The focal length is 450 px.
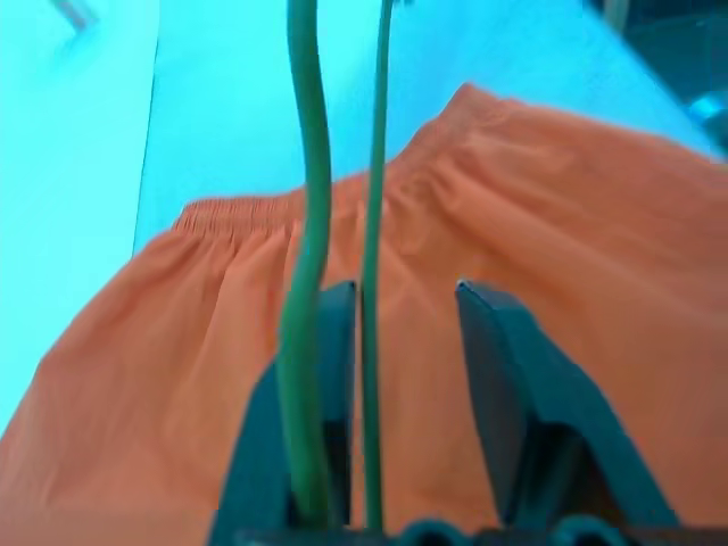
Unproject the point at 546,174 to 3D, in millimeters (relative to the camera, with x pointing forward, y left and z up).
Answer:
(228, -95, 51)

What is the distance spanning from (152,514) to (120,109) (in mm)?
409

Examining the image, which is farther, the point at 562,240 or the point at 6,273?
the point at 6,273

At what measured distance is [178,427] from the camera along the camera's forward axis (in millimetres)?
227

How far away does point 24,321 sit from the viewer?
34.6cm

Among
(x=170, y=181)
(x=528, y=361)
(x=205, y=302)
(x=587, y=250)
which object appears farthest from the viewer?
(x=170, y=181)

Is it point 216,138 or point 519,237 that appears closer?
point 519,237

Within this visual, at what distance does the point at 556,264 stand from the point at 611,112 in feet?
0.410

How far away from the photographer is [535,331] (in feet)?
0.248

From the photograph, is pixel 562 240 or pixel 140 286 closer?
pixel 562 240

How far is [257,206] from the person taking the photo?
0.939 feet

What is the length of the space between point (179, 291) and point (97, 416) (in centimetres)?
8.0

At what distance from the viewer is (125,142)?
423 millimetres

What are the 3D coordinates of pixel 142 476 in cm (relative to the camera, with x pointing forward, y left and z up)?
(21.8, 10.9, -10.1)

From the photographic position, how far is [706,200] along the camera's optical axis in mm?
198

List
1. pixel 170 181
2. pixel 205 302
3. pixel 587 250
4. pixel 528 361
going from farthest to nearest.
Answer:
pixel 170 181 → pixel 205 302 → pixel 587 250 → pixel 528 361

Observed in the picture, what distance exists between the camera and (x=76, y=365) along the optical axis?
0.254m

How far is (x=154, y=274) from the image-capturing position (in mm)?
268

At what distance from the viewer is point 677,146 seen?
21.1cm

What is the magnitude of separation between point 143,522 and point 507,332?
214 millimetres

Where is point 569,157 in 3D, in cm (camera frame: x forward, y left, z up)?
(22.8, -10.7, 6.0)

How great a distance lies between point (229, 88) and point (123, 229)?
161 mm

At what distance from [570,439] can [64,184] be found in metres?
0.494
